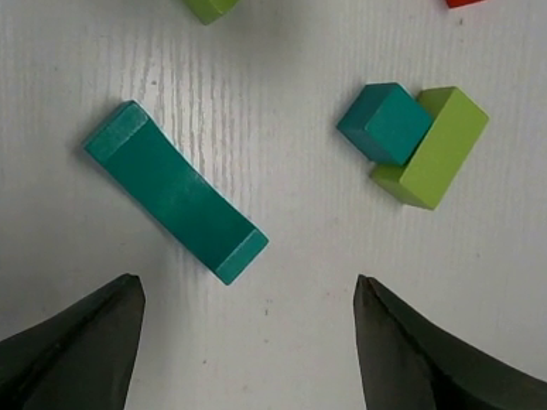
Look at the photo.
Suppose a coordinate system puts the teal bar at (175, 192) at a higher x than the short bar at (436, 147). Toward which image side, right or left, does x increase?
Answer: Left.
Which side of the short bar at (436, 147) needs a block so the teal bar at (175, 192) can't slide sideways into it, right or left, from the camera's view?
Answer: Left.
